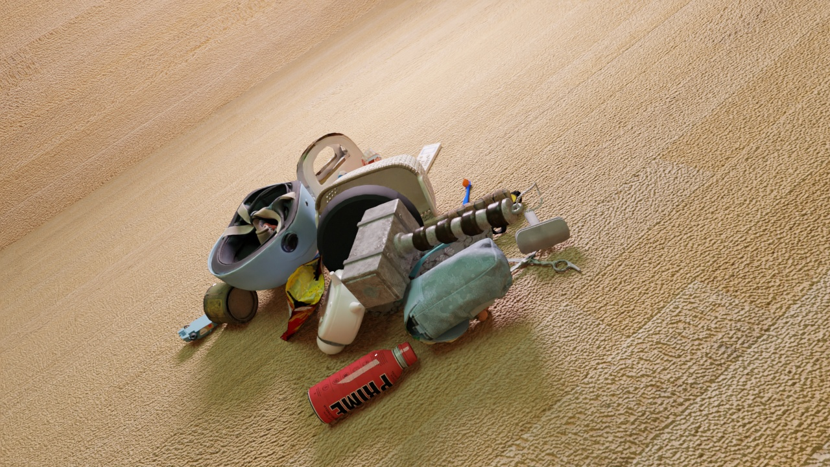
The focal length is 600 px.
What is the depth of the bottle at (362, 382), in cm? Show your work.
Edge pixels: (313, 409), (413, 350)
True size across the view: about 18.3 cm
Apparent size = sqrt((413 - 313)^2 + (409 - 350)^2) = 116 px
Depth = focal length * true size / apparent size = 600 * 18.3 / 116 = 94.7 cm
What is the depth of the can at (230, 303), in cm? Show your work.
Edge pixels: (203, 303), (258, 303)
True size across the view: about 11.8 cm
Apparent size = 258 - 203 = 55 px
Depth = focal length * true size / apparent size = 600 * 11.8 / 55 = 128.7 cm
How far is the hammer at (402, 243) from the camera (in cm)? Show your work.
Edge pixels: (355, 298), (509, 196)
True size across the view: about 28.8 cm
Apparent size = sqrt((509 - 355)^2 + (298 - 196)^2) = 185 px
Depth = focal length * true size / apparent size = 600 * 28.8 / 185 = 93.4 cm
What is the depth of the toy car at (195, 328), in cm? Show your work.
Edge pixels: (181, 338), (211, 321)
True size across the view: about 7.7 cm
Apparent size = sqrt((211 - 181)^2 + (338 - 321)^2) = 34 px
Depth = focal length * true size / apparent size = 600 * 7.7 / 34 = 135.9 cm
